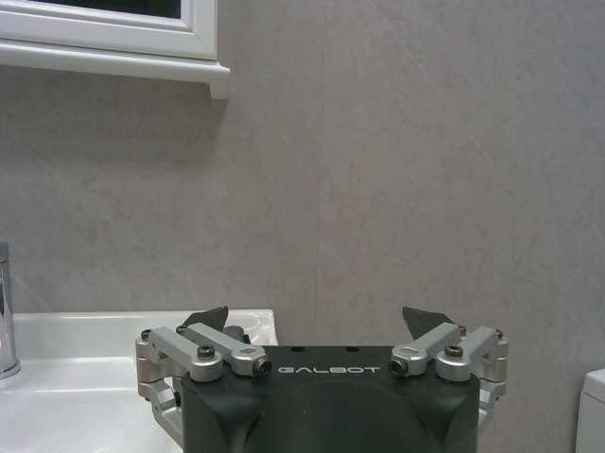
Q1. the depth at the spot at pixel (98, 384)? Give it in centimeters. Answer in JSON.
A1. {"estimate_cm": 51.4}

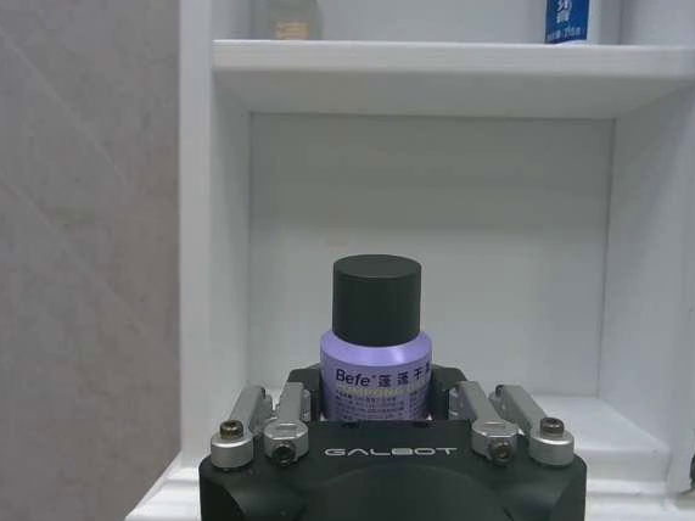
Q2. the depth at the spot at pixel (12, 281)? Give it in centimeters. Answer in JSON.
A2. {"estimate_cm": 38.9}

